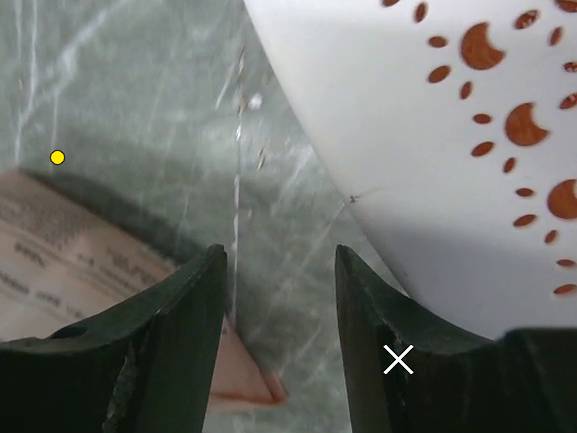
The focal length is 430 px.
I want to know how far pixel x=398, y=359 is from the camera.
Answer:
Depth: 2.3 inches.
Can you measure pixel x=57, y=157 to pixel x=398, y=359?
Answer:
Just about 11.2 inches.
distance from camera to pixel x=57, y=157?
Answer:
Looks like 11.1 inches.
